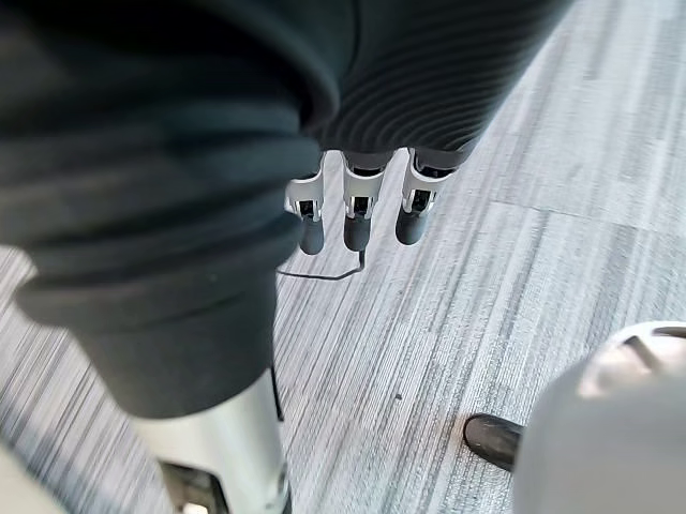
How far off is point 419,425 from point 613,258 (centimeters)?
42.2 cm
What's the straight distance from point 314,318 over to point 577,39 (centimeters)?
77.9 cm
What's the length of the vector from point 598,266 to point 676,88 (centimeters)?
36.7 cm
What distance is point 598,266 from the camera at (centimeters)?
53.3 cm
